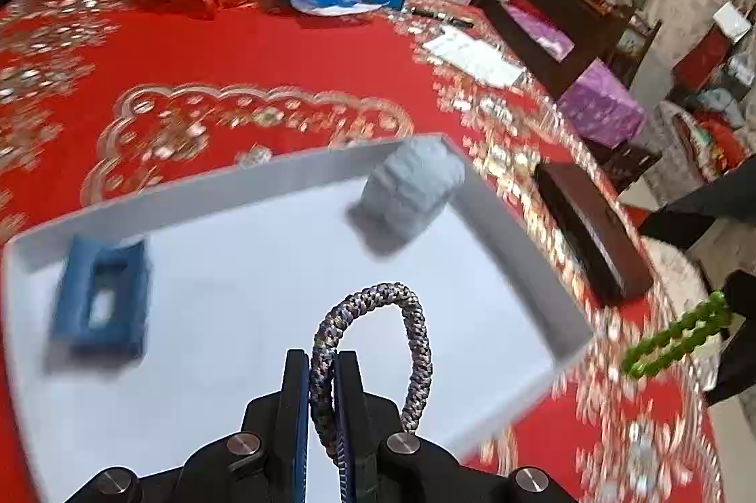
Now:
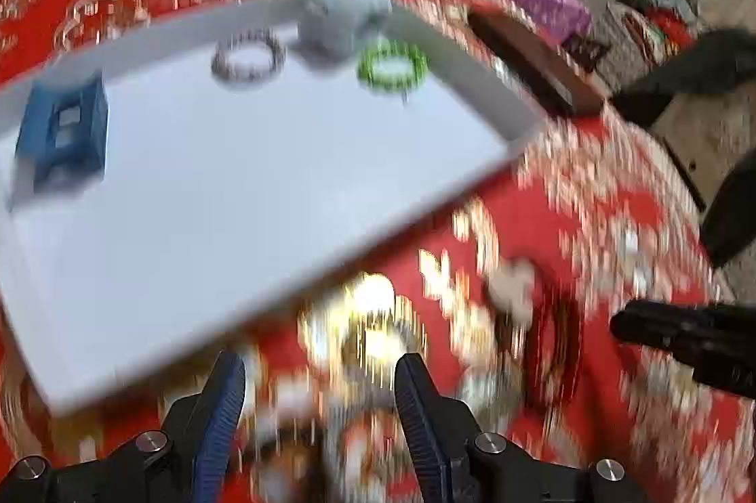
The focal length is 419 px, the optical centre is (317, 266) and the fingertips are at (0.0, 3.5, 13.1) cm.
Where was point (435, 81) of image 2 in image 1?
[498, 275]
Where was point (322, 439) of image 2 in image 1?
out of view
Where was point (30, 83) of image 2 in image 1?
[69, 231]
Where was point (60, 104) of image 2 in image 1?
[101, 262]
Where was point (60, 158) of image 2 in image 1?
[96, 341]
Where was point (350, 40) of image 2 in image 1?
[417, 224]
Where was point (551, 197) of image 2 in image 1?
[581, 402]
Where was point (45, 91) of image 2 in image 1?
[85, 246]
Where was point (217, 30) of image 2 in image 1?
[276, 184]
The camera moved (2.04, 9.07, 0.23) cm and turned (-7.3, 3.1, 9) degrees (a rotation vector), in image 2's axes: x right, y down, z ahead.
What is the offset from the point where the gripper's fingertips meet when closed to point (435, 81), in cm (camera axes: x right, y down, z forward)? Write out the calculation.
Same point in image 1: (498, 275)
Lens distortion: too large to triangulate
Depth by eye ≈ 30.2 cm
Right of the camera ≈ 9.5 cm
Down from the camera ≈ -14.9 cm
Offset = (right, down, depth) - fingertips = (9.5, -14.9, 30.2) - (0.0, 3.5, 13.1) = (9.5, -18.4, 17.1) cm
Between the fingers? no
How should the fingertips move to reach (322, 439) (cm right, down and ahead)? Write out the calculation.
Same point in image 1: out of view, so can't triangulate
Depth by eye ≈ 17.0 cm
Right of the camera ≈ 0.2 cm
Down from the camera ≈ 7.5 cm
Offset = (right, down, depth) - fingertips = (0.2, 7.5, 17.0) - (0.0, 3.5, 13.1) = (0.2, 4.0, 3.9) cm
Between the fingers? no
